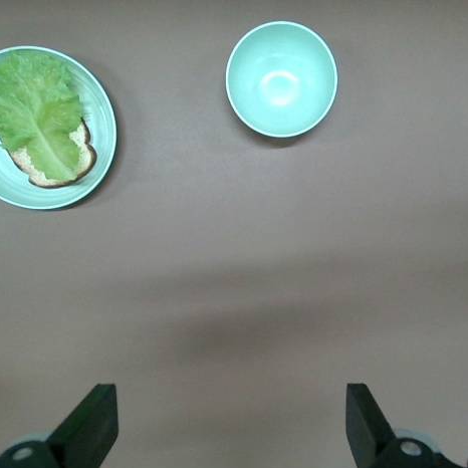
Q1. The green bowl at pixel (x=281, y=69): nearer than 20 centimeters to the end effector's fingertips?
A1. No.

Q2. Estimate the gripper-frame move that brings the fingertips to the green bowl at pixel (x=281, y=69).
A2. Right: 4.1 centimeters, then up: 26.0 centimeters, then forward: 36.4 centimeters.

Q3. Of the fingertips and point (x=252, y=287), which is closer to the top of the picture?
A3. Point (x=252, y=287).

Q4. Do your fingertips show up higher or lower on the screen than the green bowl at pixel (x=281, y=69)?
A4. Lower.

